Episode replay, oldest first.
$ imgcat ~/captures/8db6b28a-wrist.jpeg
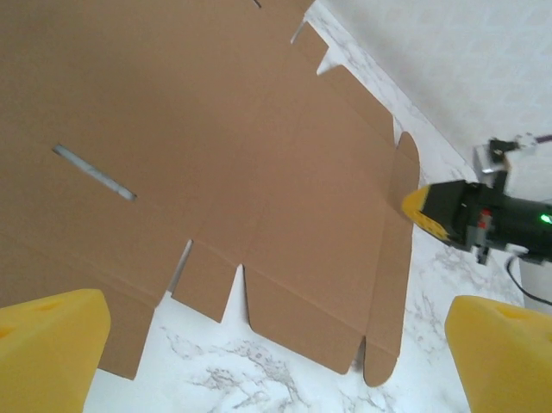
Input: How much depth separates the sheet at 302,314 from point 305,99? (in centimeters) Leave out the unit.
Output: 8.4
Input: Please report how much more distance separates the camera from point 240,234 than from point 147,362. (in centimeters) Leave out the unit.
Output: 7.1
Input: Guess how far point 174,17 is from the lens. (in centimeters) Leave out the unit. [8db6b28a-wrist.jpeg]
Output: 30.4
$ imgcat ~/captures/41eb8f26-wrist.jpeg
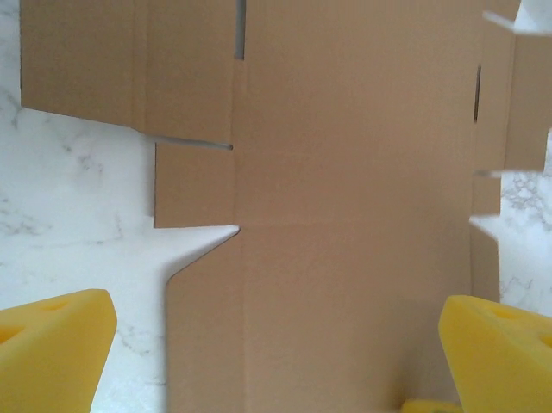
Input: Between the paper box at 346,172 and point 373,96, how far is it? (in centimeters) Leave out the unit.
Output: 7.2
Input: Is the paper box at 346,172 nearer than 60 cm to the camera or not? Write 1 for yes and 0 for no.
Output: 1
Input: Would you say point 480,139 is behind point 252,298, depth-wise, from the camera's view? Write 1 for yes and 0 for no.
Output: 1
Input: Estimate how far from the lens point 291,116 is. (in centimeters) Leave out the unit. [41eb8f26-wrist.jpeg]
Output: 22.9
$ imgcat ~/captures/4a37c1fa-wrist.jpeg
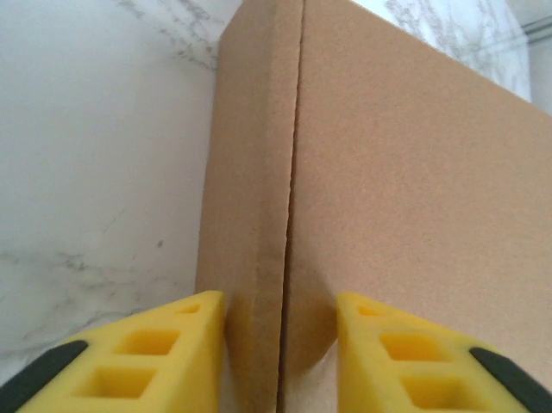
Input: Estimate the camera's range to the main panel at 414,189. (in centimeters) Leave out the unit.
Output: 11.6
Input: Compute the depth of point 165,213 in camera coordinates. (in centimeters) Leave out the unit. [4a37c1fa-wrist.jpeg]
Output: 11.7
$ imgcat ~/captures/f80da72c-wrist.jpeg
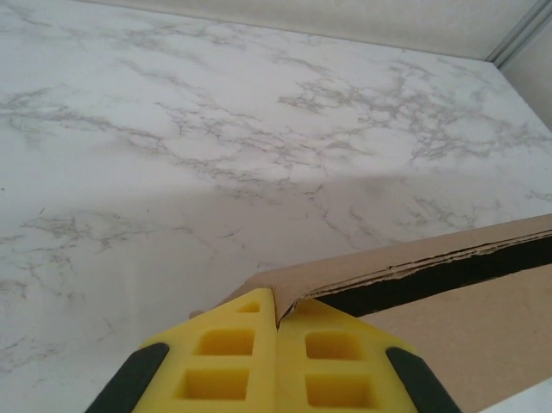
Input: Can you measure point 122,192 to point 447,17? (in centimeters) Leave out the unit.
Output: 68.0
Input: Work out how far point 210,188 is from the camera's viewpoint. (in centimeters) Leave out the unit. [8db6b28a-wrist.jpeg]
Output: 28.4
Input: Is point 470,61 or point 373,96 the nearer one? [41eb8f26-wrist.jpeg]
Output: point 373,96
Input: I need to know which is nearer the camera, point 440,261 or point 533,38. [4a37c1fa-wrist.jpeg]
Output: point 440,261
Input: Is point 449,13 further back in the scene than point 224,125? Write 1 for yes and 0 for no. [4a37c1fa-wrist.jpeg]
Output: 1
